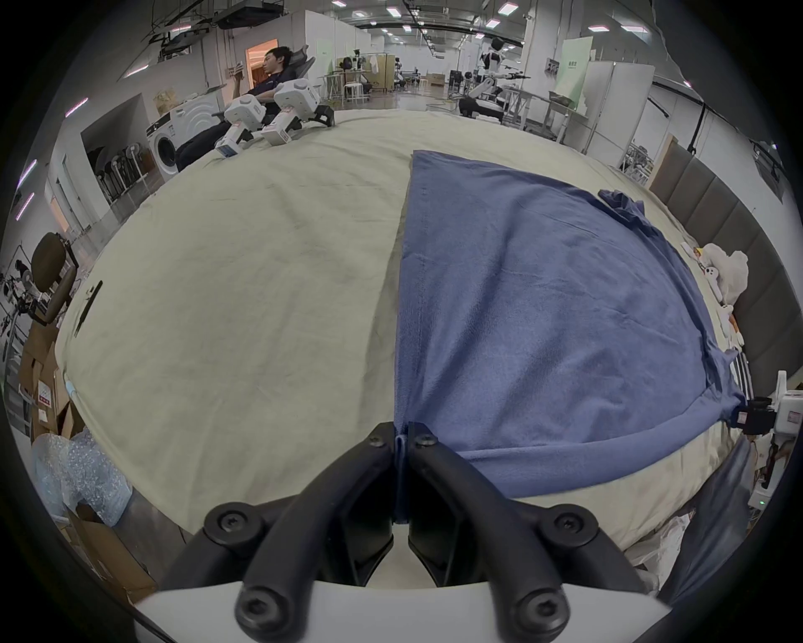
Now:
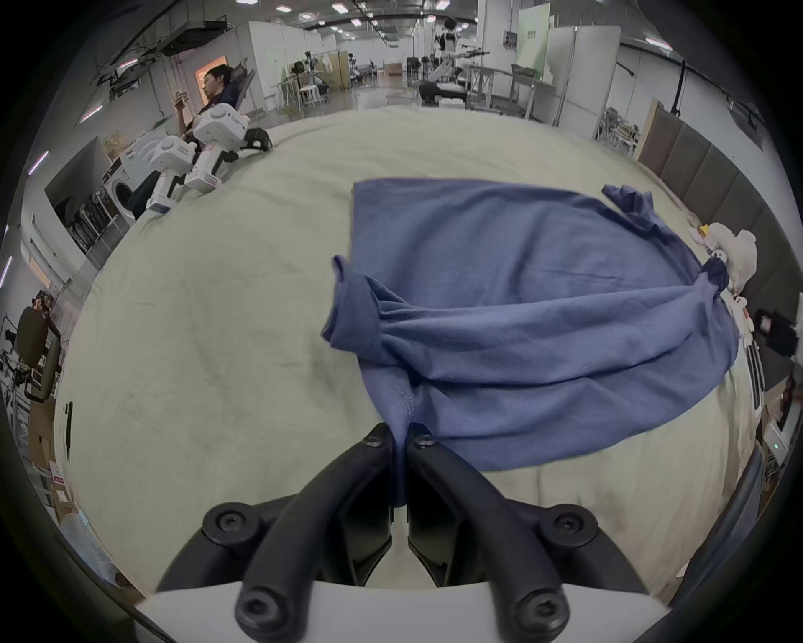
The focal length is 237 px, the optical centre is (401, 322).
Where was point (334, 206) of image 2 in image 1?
[398, 162]
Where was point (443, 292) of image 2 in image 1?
[470, 206]
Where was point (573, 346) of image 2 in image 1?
[552, 247]
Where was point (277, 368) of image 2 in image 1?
[359, 223]
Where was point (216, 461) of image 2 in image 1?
[292, 270]
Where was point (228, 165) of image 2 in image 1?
[293, 131]
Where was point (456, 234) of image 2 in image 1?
[480, 186]
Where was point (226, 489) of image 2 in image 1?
[295, 286]
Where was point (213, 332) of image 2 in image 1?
[305, 208]
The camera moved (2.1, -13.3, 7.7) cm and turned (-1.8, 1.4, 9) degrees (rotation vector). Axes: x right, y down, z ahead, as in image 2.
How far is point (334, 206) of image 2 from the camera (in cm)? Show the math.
Same point in image 1: (398, 162)
Lens distortion: too large to triangulate
Depth by eye ≈ 24.0 cm
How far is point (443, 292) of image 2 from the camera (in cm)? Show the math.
Same point in image 1: (470, 206)
Lens distortion: too large to triangulate
Depth by eye ≈ 16.9 cm
